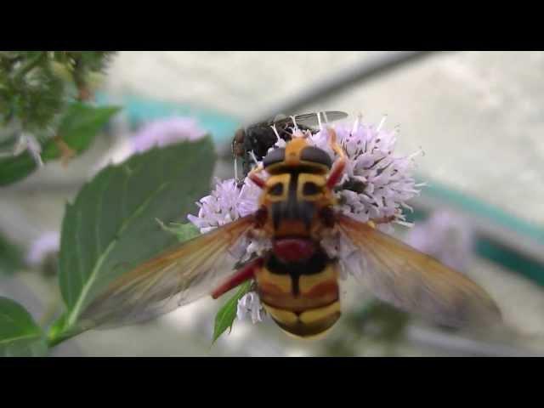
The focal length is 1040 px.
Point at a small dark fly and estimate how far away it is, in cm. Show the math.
Position in the image: (269, 138)
Endpoints: (232, 151), (344, 112)
Apparent span = sqrt((344 - 232)**2 + (151 - 112)**2) = 119 px
Real span ~ 1.3 cm
Distance from the camera = focal length * real span / apparent span = 1040 * 1.3 / 119 = 11.4 cm
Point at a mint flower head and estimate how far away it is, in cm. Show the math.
Position in the image: (354, 195)
Endpoints: (201, 232), (419, 154)
Apparent span = sqrt((419 - 201)**2 + (232 - 154)**2) = 232 px
Real span ~ 2.5 cm
Distance from the camera = focal length * real span / apparent span = 1040 * 2.5 / 232 = 11.2 cm
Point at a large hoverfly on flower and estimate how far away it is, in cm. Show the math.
Position in the image: (295, 257)
Endpoints: (84, 311), (475, 284)
Apparent span = sqrt((475 - 84)**2 + (311 - 284)**2) = 392 px
Real span ~ 3.8 cm
Distance from the camera = focal length * real span / apparent span = 1040 * 3.8 / 392 = 10.1 cm
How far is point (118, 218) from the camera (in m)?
0.132
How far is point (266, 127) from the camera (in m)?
0.118
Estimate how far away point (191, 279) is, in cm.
10.2
